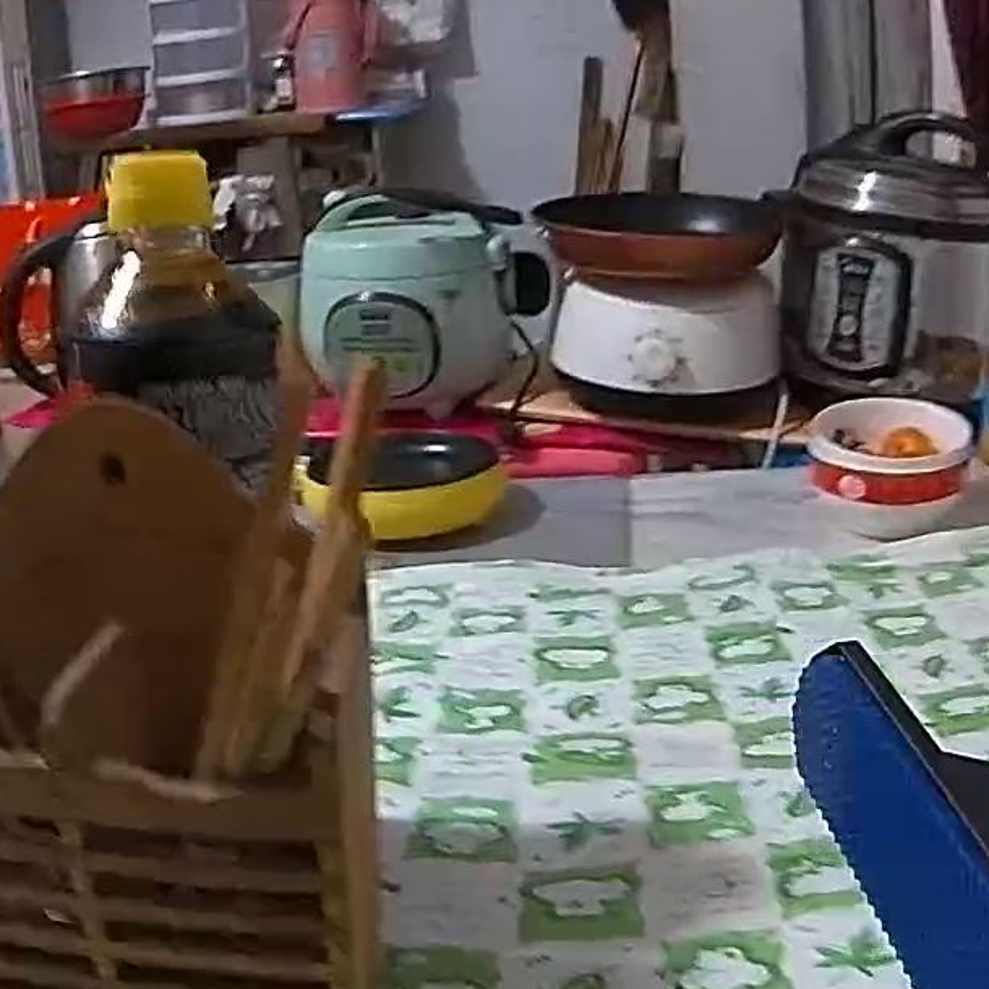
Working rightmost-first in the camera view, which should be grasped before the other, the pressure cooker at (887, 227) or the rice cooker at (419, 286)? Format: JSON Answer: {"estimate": "the pressure cooker"}
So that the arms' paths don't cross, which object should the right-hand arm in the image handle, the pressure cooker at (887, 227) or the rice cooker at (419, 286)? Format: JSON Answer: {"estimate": "the pressure cooker"}
